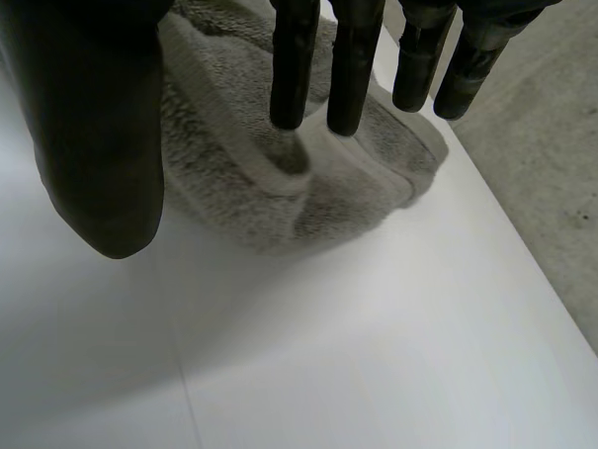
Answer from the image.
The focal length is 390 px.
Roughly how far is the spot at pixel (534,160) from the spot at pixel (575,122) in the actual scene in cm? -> 6.5 centimeters
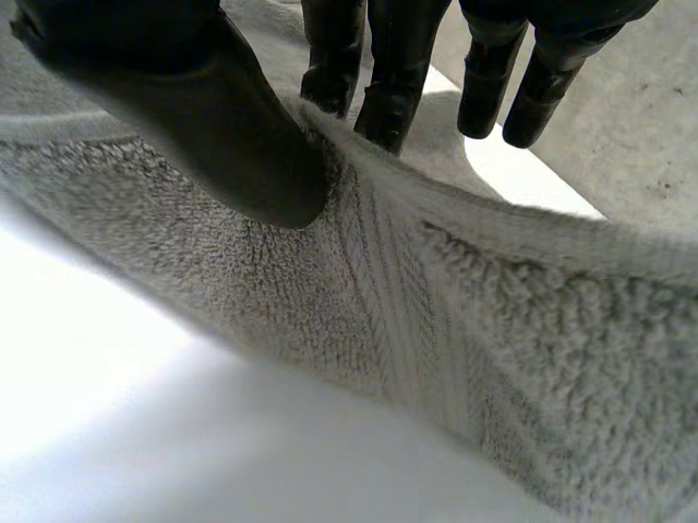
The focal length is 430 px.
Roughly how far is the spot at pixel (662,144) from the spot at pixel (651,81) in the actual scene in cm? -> 8.5 centimeters
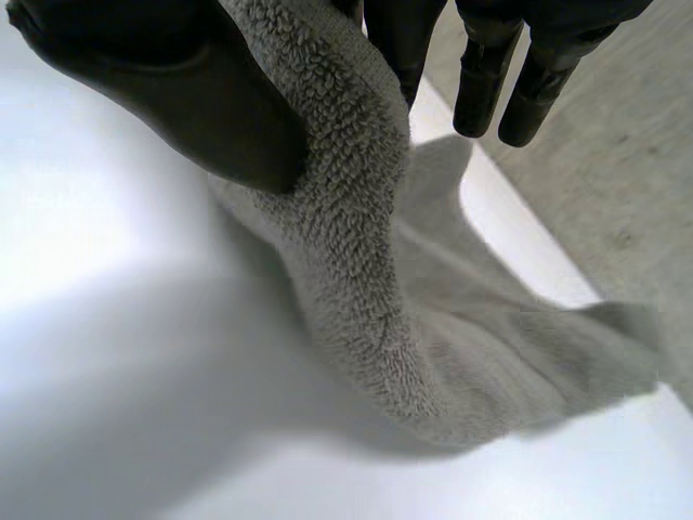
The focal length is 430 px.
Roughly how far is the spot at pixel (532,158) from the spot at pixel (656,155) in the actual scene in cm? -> 15.9 centimeters
